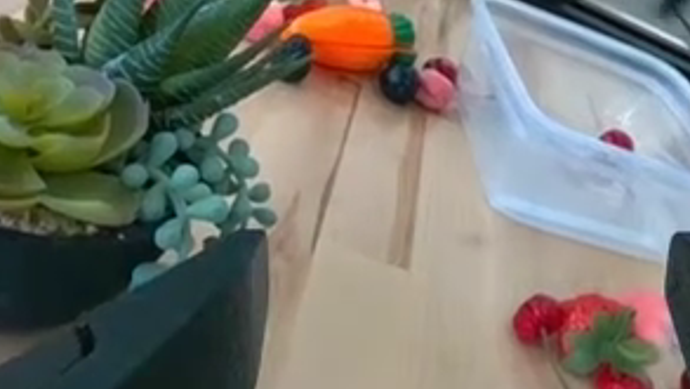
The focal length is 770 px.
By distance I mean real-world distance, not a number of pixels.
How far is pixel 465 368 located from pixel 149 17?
0.593 ft

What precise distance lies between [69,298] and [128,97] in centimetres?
5.6

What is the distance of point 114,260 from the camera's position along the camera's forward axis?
0.664 feet

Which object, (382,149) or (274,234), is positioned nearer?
(274,234)

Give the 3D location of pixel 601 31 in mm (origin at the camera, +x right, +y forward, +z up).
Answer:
(245, 700, 155)

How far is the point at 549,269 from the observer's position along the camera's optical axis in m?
0.378

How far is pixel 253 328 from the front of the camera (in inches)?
3.92

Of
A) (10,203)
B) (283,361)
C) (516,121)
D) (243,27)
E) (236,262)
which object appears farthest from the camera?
(516,121)

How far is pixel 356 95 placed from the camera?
1.424 ft

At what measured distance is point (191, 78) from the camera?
0.702ft

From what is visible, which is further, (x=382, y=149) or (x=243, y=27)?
(x=382, y=149)

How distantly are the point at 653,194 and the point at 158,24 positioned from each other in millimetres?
277

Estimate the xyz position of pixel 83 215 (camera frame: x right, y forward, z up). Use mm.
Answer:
(-63, 192, -5)

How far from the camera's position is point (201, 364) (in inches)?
3.23

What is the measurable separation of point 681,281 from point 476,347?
221 mm

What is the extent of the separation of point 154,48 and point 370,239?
16.1 centimetres

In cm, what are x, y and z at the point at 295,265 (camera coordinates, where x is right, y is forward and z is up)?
(-1.9, 31.3, -2.8)

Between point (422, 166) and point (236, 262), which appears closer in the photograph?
point (236, 262)

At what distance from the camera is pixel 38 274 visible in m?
0.195

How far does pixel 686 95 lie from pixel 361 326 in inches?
13.88

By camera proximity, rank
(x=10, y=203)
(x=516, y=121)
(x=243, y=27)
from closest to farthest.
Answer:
(x=10, y=203) → (x=243, y=27) → (x=516, y=121)

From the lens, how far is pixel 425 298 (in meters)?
0.328

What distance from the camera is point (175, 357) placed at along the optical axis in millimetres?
75
